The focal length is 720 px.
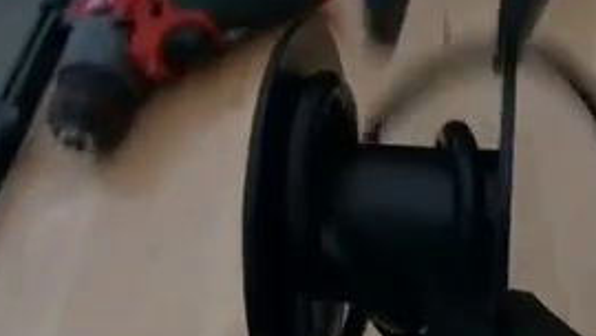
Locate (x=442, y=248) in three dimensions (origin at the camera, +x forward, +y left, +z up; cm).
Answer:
(11.3, -2.3, -1.3)

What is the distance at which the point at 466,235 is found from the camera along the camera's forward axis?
11.1 centimetres

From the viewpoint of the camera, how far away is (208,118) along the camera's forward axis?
0.466m

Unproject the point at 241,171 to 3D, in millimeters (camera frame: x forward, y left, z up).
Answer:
(421, 30, -2)

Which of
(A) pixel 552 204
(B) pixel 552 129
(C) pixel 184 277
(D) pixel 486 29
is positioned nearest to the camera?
(A) pixel 552 204

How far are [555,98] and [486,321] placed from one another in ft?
0.973

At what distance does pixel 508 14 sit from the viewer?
0.498ft

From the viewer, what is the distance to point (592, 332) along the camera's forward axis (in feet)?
0.882

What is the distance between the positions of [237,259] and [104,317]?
75 mm

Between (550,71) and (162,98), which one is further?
(162,98)

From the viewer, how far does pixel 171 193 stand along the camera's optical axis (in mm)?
433

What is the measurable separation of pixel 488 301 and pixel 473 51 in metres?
0.330

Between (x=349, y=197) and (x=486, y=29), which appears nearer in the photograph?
(x=349, y=197)

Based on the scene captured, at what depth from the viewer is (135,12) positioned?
0.494 metres

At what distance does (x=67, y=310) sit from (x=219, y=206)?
9.6 cm

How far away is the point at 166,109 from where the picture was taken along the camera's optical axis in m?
0.491

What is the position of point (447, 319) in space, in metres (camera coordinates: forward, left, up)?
(0.090, -0.019, -0.020)

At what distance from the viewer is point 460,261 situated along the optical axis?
11.1 cm

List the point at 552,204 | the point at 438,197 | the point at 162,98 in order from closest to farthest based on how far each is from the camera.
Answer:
the point at 438,197 < the point at 552,204 < the point at 162,98

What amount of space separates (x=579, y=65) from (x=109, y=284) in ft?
0.912

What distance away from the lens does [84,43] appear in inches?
19.04

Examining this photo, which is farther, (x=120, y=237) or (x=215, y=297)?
(x=120, y=237)

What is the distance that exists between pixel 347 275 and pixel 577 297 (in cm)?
19.8
